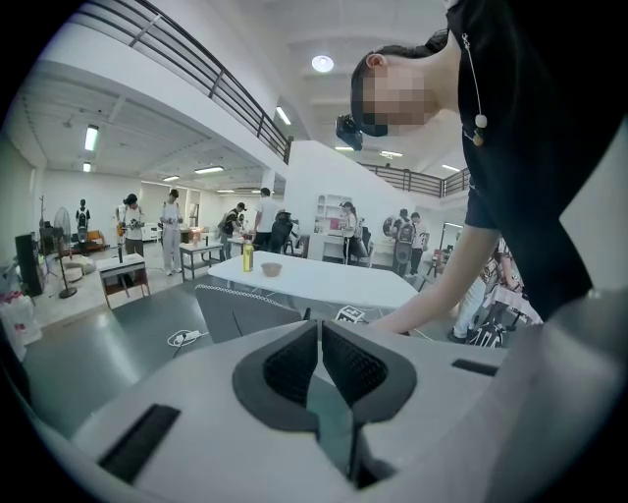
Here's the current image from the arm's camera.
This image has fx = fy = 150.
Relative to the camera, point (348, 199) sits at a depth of 3.7 m.
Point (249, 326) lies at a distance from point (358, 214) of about 3.7 m.
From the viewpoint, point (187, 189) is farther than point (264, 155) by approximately 2.1 m.
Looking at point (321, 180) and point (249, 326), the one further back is point (321, 180).
